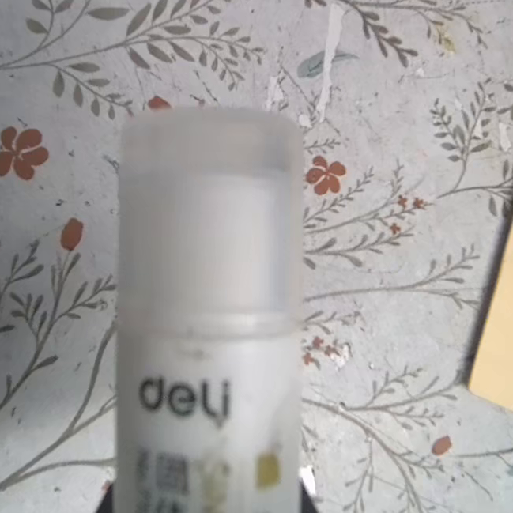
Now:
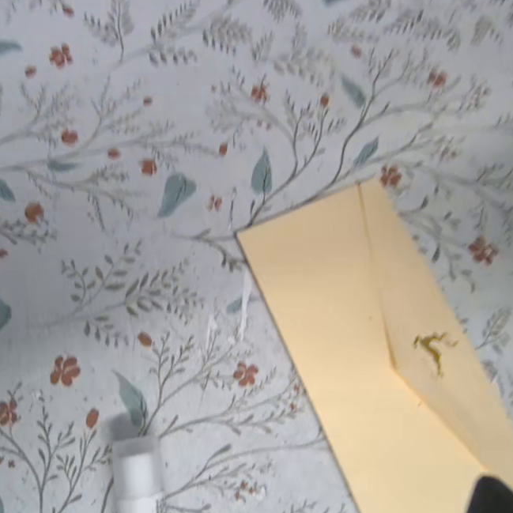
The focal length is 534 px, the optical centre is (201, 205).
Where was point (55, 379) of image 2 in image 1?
[4, 167]
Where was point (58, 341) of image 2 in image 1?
[7, 100]
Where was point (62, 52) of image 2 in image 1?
out of view
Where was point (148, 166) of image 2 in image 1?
out of view
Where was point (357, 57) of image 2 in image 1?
out of view
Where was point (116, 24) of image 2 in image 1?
out of view
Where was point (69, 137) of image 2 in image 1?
out of view
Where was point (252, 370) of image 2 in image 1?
[336, 169]
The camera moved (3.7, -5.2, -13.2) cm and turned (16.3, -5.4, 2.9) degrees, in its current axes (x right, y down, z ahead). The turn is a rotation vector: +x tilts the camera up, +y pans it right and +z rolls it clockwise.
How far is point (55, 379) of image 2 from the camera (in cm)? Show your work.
In image 1: (4, 167)
Lens distortion: small, but non-square pixels can throw off triangulation
Estimated depth ≈ 30.3 cm
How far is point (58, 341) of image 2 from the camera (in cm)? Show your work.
In image 1: (7, 100)
Lens distortion: small, but non-square pixels can throw off triangulation
Estimated depth ≈ 31.0 cm
